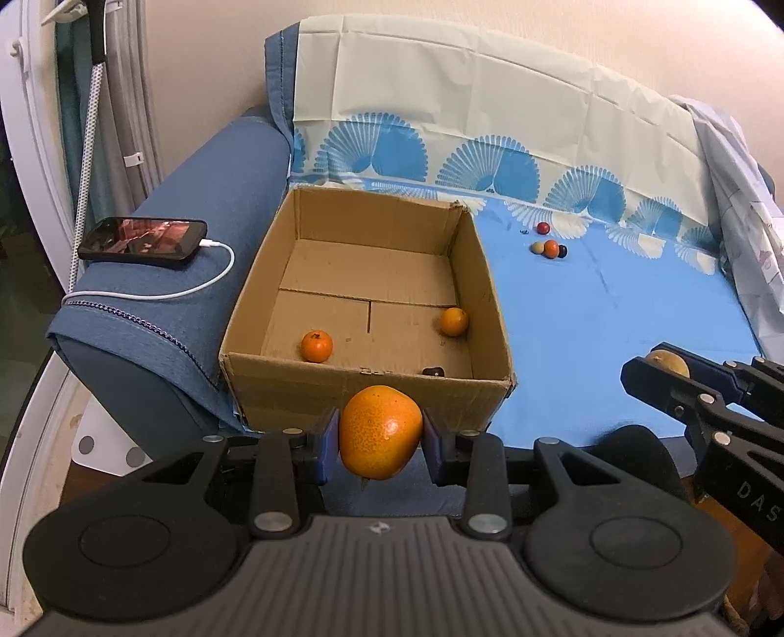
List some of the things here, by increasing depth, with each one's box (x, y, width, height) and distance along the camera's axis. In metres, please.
1. blue sofa: [48, 25, 414, 490], 0.283 m
2. black smartphone: [78, 217, 129, 51], 0.349 m
3. cardboard box: [220, 187, 294, 244], 0.537 m
4. white patterned cloth: [291, 15, 469, 433], 0.840 m

